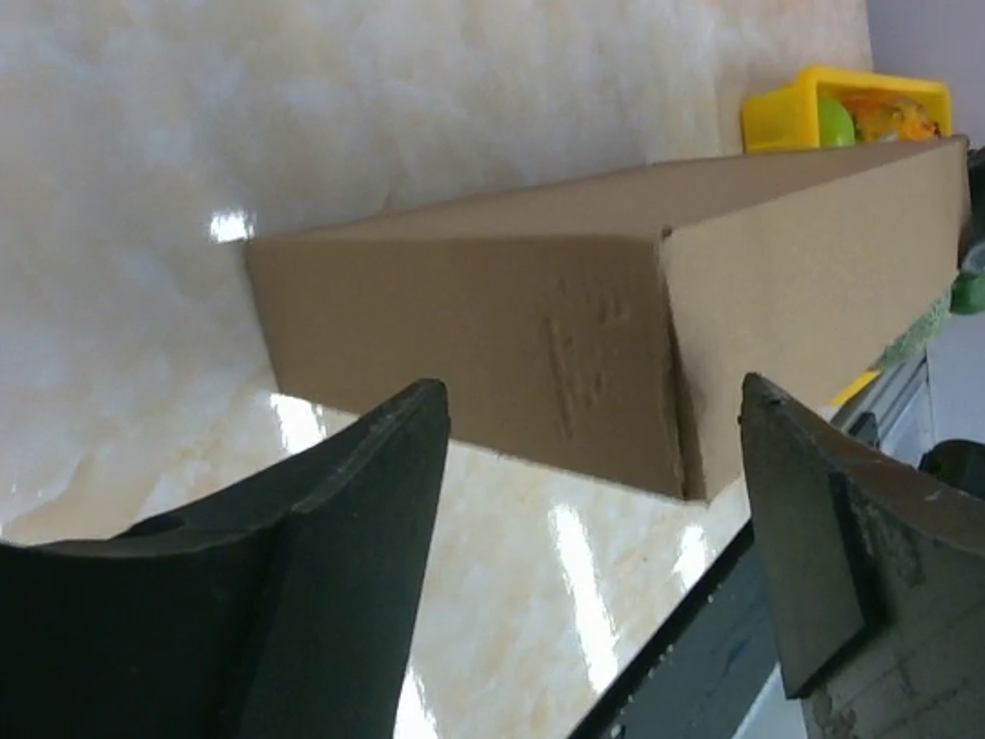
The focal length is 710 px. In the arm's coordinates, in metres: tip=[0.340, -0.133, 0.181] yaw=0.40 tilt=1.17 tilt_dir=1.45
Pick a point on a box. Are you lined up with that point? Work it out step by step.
Box: at (590, 315)
Where the gripper would land if lowered straight down: (250, 373)
Offset right in the picture ≈ 0.004 m
Offset up in the picture ≈ 0.017 m
Picture right, in the arm's axes = (cos(yaw), sin(yaw)) = (cos(0.40), sin(0.40)) = (0.921, 0.389)
Picture up, in the arm's axes = (-sin(yaw), cos(yaw)) = (-0.389, 0.921)
Move = offset right × picture right + offset up × picture up = 0.004 × (0.921, 0.389) + 0.017 × (-0.389, 0.921) = (-0.003, 0.017) m
Goal = tip + move = (0.340, -0.133) + (-0.003, 0.017) = (0.337, -0.116) m
Length of the move = √((-0.003)² + 0.017²) = 0.017 m
Lined up (within 0.02 m)? 0.017 < 0.02, so yes
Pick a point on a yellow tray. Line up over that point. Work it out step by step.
Yellow tray: at (781, 121)
Where the gripper would land if lowered straight down: (250, 373)
Offset right in the picture ≈ 0.355 m
Offset up in the picture ≈ 0.170 m
Picture right, in the arm's axes = (cos(yaw), sin(yaw)) = (cos(0.40), sin(0.40)) = (0.921, 0.389)
Picture up, in the arm's axes = (-sin(yaw), cos(yaw)) = (-0.389, 0.921)
Move = offset right × picture right + offset up × picture up = 0.355 × (0.921, 0.389) + 0.170 × (-0.389, 0.921) = (0.261, 0.295) m
Goal = tip + move = (0.340, -0.133) + (0.261, 0.295) = (0.601, 0.162) m
Length of the move = √(0.261² + 0.295²) = 0.394 m
Lined up before the move (within 0.02 m)? 0.394 ≥ 0.02, so no
